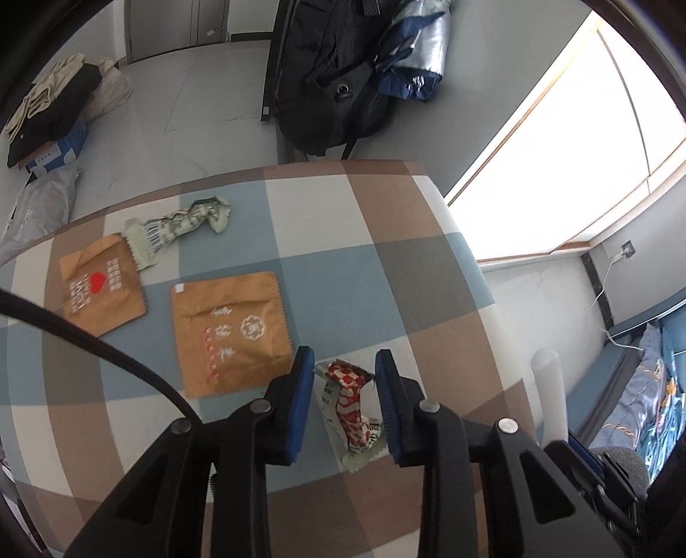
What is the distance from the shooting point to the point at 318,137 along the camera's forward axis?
36.8cm

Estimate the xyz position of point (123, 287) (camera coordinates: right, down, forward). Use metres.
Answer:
(-0.129, -0.003, 0.116)

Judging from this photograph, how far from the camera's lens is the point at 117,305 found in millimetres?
112

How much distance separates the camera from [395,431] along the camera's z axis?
7.5 centimetres

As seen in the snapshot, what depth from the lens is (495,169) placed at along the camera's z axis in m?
0.266

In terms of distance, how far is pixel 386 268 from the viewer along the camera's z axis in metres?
0.171

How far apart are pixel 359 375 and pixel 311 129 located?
374 millimetres

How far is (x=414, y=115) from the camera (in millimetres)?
304

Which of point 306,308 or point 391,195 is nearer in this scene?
point 306,308

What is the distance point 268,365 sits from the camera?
0.131 m

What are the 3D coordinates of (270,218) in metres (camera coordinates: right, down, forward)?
(-0.047, -0.048, 0.163)

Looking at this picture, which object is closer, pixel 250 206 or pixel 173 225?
pixel 173 225

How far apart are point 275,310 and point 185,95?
1.362 metres

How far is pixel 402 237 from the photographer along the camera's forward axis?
0.603 feet

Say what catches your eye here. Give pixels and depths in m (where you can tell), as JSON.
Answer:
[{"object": "twisted green-and-white wrapper", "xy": [181, 226], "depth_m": 0.132}, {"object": "large brown packet", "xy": [229, 333], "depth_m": 0.131}, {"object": "crumpled red-and-white wrapper", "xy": [350, 407], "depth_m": 0.120}, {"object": "checked table", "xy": [343, 266], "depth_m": 0.164}, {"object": "red heart", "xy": [98, 280]}]

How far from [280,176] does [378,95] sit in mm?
241

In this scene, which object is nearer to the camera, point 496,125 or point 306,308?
point 306,308

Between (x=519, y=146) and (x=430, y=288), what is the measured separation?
0.757 feet
